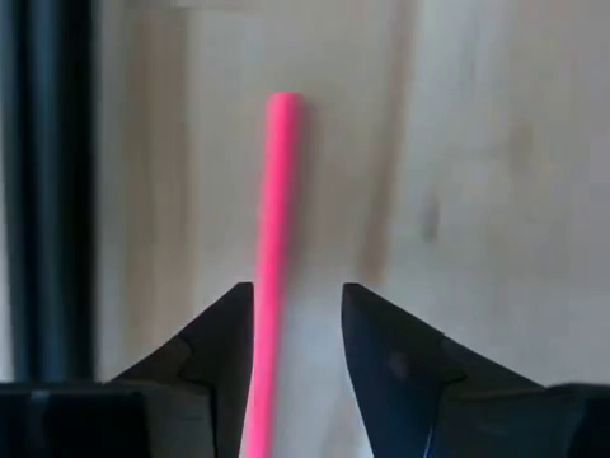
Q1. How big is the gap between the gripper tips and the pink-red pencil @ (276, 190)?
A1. 4cm

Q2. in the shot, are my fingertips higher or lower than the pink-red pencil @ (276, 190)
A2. lower

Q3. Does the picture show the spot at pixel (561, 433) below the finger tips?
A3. yes

